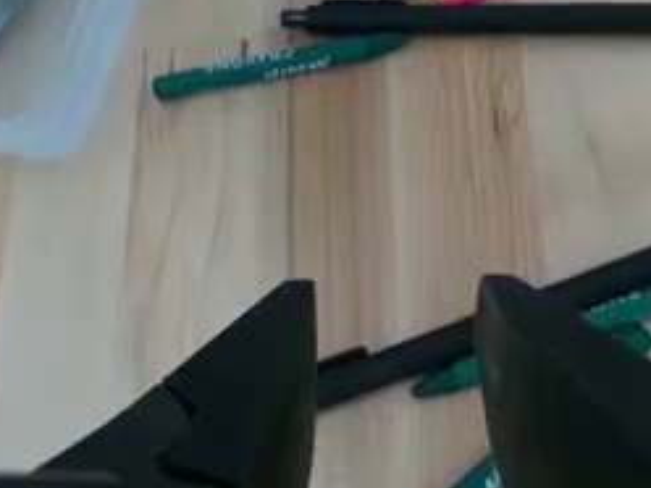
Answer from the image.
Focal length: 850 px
From where the picture was taken, the point at (589, 90) is about 0.263 meters away.
From where the picture was taken, the point at (447, 250) is about 0.255 meters away.
From where the picture was taken, the point at (384, 127) is about 0.273 meters away.
From where the picture was taken, the point at (297, 258) is about 0.263 meters away.
From where the picture was taken, the point at (408, 108) is about 0.273 meters away.
